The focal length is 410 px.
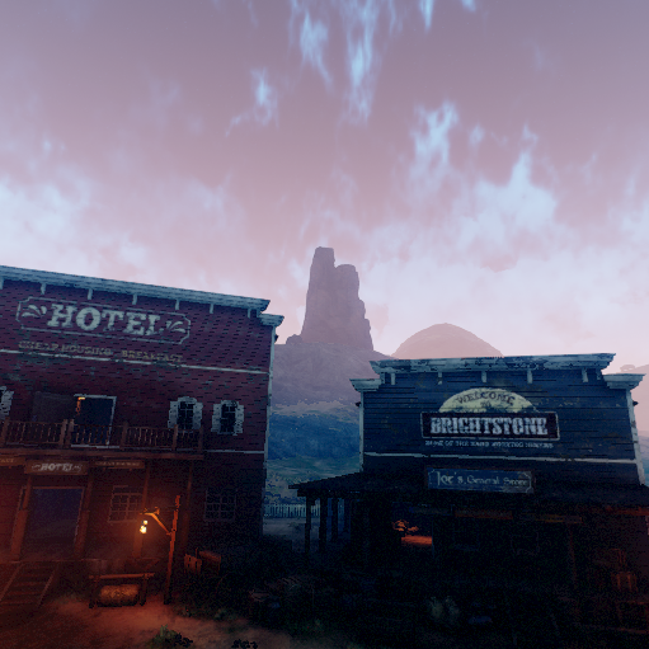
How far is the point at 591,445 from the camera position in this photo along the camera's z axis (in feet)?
47.8

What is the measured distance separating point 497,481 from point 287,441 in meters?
44.7

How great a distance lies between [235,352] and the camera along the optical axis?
822 inches

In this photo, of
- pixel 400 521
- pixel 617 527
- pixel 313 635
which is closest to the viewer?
pixel 313 635

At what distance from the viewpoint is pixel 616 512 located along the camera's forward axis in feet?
39.5

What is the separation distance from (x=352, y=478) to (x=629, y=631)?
9.02 m

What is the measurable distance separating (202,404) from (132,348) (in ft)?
14.1

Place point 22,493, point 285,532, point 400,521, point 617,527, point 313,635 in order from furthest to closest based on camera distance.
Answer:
point 285,532
point 400,521
point 22,493
point 617,527
point 313,635

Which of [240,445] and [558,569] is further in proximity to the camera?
[240,445]

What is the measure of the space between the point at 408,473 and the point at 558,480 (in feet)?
17.7

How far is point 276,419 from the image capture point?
6082 centimetres

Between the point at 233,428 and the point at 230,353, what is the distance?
12.4ft

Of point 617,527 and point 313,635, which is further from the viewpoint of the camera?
point 617,527

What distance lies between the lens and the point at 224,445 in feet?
63.3

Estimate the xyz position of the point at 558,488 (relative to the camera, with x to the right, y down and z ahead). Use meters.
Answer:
(8.08, 5.75, 13.63)

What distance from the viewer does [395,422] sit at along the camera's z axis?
16.6 m

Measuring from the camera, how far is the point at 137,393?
62.4ft

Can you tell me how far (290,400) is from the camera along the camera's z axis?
72.7 m

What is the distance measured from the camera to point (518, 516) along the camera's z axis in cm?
1272

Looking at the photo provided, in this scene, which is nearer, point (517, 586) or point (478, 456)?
point (517, 586)

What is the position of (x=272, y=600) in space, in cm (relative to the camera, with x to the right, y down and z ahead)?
(-154, 816, 1131)

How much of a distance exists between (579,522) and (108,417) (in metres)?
28.6

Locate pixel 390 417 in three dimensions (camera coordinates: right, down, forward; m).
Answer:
(2.75, 3.98, 16.71)
